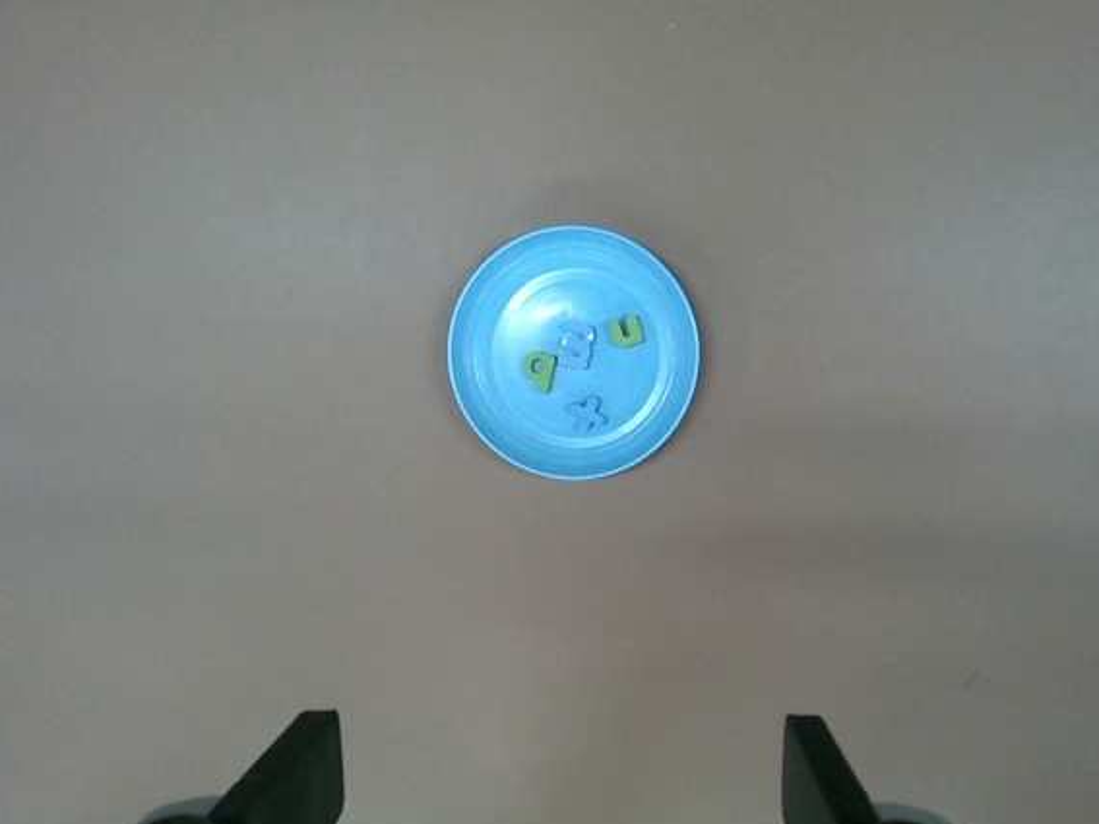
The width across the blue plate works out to 19.9 centimeters.
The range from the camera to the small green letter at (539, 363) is 61.3 centimeters.
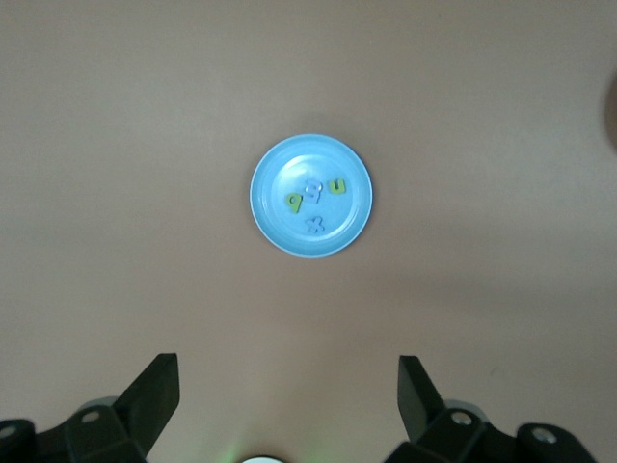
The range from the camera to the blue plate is 62.5 centimeters.
